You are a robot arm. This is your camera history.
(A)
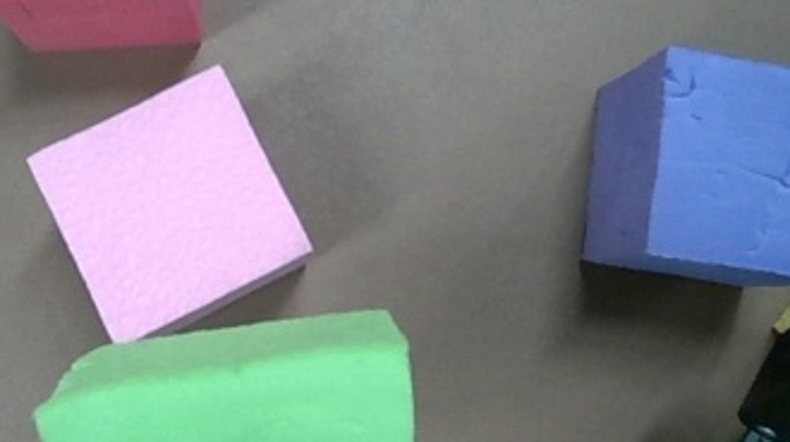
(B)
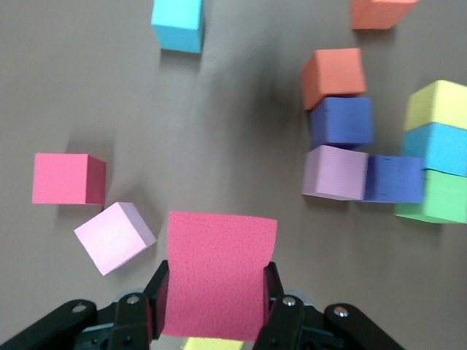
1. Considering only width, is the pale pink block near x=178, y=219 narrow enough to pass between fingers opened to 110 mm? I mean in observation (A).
yep
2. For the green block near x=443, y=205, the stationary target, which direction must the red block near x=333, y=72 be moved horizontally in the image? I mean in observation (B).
right
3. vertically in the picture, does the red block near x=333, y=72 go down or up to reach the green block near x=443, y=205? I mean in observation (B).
down
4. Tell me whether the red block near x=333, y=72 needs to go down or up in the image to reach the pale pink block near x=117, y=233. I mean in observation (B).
down
